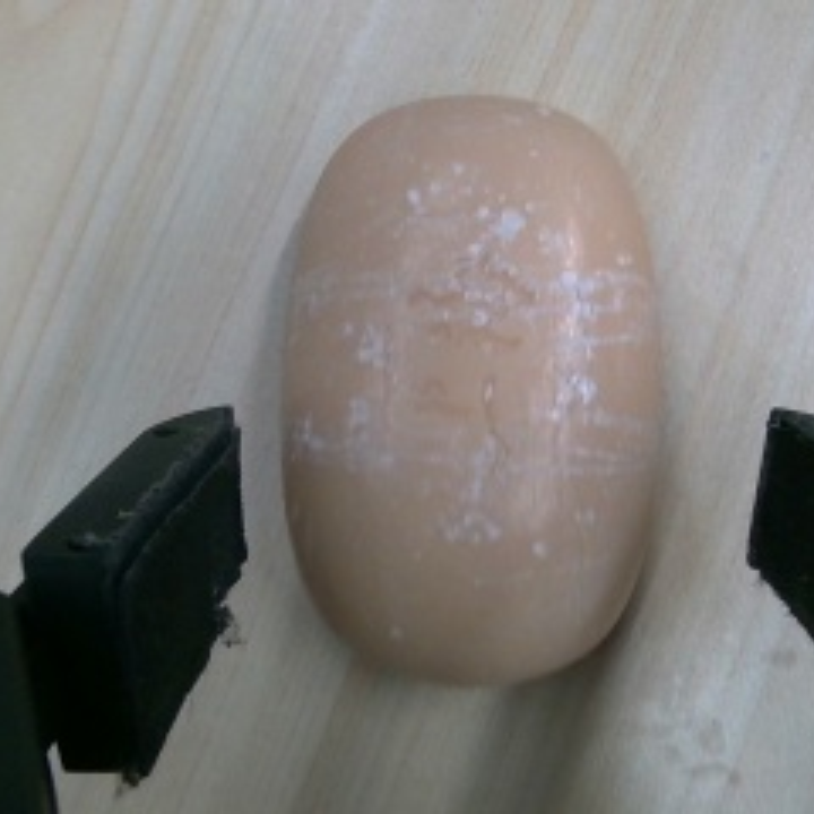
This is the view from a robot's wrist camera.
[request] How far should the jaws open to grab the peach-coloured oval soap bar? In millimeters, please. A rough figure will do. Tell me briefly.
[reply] Looks like 56mm.
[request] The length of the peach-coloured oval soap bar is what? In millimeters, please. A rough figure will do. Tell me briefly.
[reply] Around 89mm, longest side.
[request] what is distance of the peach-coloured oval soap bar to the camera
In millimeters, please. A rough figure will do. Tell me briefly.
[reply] 104mm from the camera.
